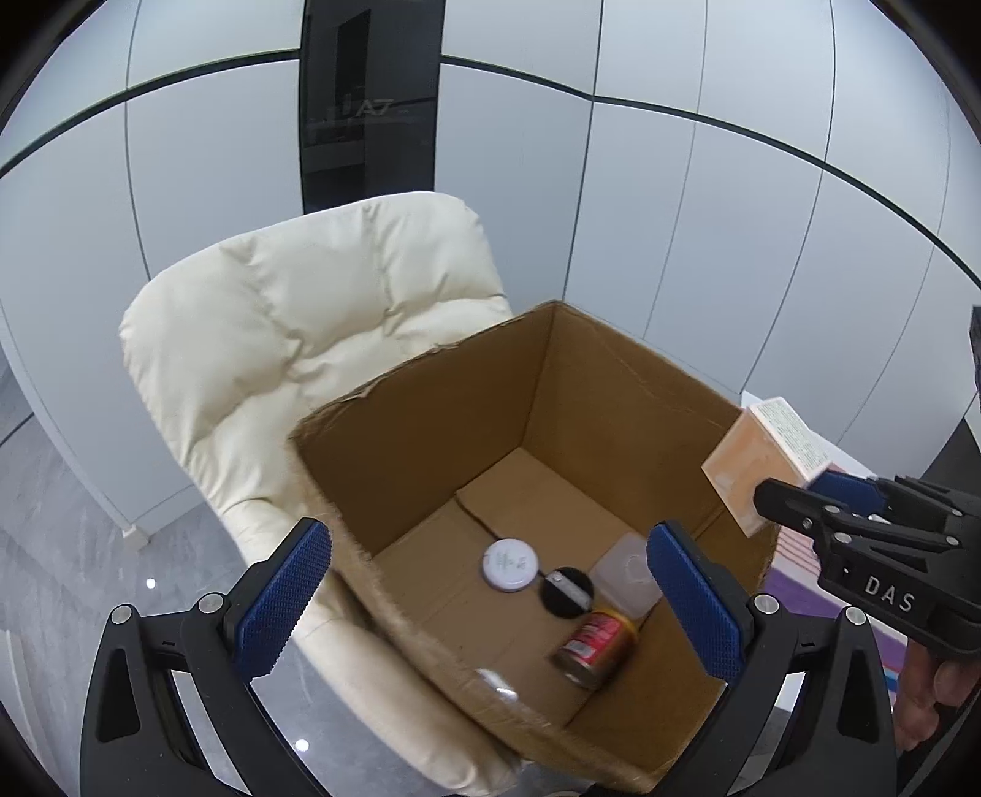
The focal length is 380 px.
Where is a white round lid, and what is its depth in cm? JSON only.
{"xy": [509, 563], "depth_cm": 36.1}
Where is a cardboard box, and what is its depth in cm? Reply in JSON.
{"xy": [550, 430], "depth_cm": 46.1}
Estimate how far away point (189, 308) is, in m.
0.269
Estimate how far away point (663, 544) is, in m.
0.093
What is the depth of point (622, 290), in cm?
142.9
